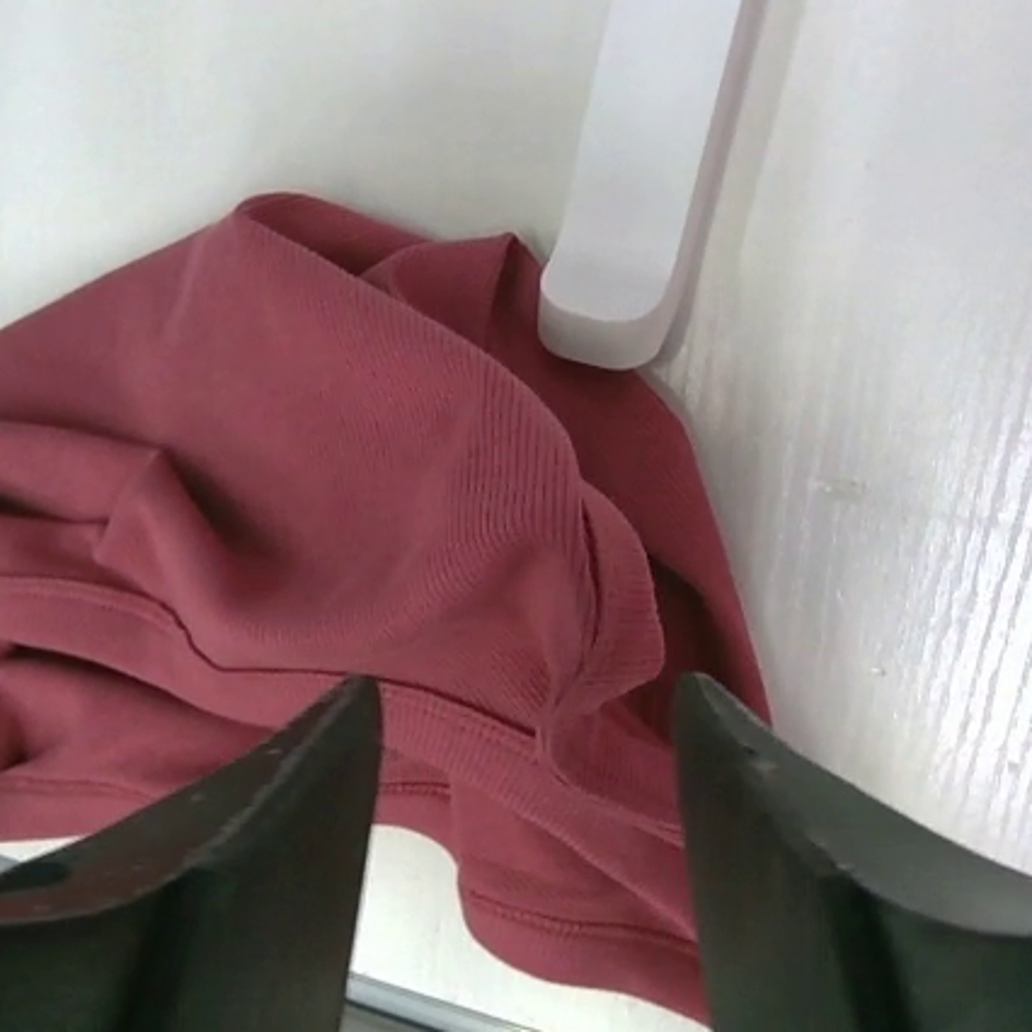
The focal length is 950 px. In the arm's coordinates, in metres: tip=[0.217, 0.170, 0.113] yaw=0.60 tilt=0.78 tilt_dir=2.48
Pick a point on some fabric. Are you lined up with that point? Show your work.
Fabric: pixel (289, 456)
Where the gripper would land if lowered vertically: (564, 656)
Gap right in the picture ~ -0.072 m
Gap up in the picture ~ 0.032 m
Picture right, in the arm's axes = (cos(yaw), sin(yaw)) = (cos(0.60), sin(0.60)) = (0.825, 0.565)
Picture up, in the arm's axes = (-sin(yaw), cos(yaw)) = (-0.565, 0.825)
Move = gap right * picture right + gap up * picture up = -0.072 * (0.825, 0.565) + 0.032 * (-0.565, 0.825) = (-0.077, -0.014) m
Goal = tip + move = (0.217, 0.170) + (-0.077, -0.014) = (0.140, 0.156) m
Distance to move = sqrt((-0.077)**2 + (-0.014)**2) = 0.078 m
Lined up (within 0.02 m)? 0.078 >= 0.02, so no
